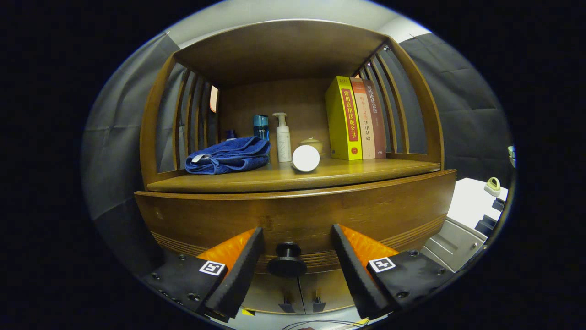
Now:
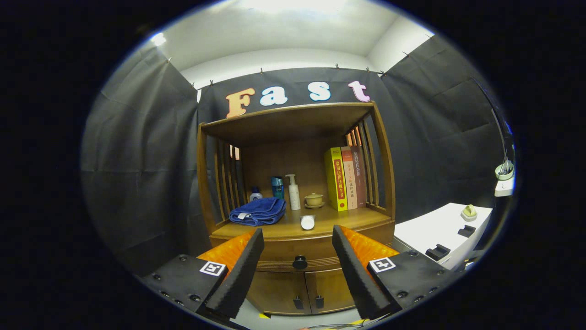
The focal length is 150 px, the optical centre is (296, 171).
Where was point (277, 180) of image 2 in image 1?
[261, 119]
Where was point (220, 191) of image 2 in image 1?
[177, 126]
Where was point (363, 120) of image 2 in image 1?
[377, 54]
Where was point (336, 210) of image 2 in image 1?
[344, 159]
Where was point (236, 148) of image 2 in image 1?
[213, 88]
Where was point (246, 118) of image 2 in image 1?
[229, 31]
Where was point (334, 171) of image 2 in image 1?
[342, 103]
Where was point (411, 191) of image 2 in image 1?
hidden
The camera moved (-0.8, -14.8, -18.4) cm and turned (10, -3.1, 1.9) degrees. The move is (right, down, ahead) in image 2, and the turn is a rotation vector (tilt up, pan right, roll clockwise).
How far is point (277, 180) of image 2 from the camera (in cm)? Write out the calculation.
Same point in image 1: (261, 119)
Lens distortion: too large to triangulate
Estimated depth ~ 66.6 cm
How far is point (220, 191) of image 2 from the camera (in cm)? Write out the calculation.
Same point in image 1: (177, 126)
Lens distortion: too large to triangulate
Estimated depth ~ 47.9 cm
